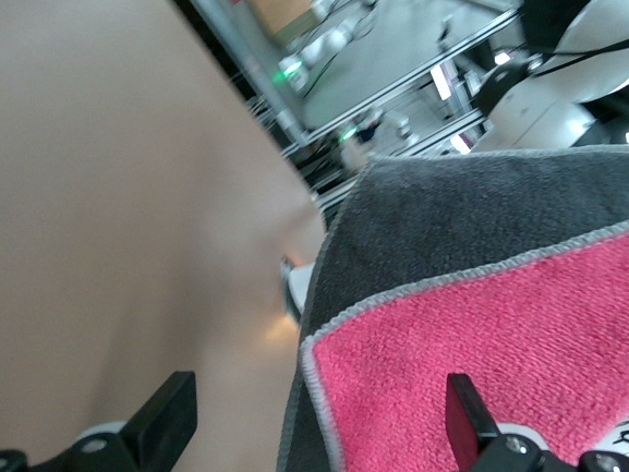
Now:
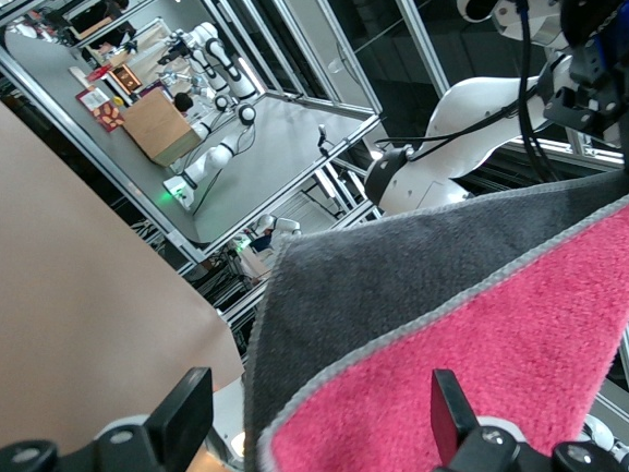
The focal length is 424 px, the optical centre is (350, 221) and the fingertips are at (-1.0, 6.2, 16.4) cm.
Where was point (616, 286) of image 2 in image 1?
out of view
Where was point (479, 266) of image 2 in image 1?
[562, 224]
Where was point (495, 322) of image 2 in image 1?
[563, 287]
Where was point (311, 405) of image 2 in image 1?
[356, 324]
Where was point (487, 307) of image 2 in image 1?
[558, 271]
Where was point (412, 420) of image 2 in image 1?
[451, 359]
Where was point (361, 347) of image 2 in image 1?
[414, 282]
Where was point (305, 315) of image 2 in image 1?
[372, 237]
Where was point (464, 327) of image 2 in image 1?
[527, 286]
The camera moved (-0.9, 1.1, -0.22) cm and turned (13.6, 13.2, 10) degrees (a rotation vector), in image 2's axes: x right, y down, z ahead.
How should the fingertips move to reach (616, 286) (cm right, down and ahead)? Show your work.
Same point in image 1: out of view, so can't triangulate
Estimated depth ≈ 19.7 cm
Right of the camera = (x - centre x) * depth / focal length = (616 - 350) * 19.7 / 424 = 12.4 cm
Down from the camera = (y - centre y) * depth / focal length = (286 - 221) * 19.7 / 424 = 3.0 cm
Offset = (right, down, depth) - fingertips = (12.4, 3.0, 19.7) - (-1.0, 6.2, 16.4) = (13.4, -3.2, 3.3) cm
Between the fingers? no
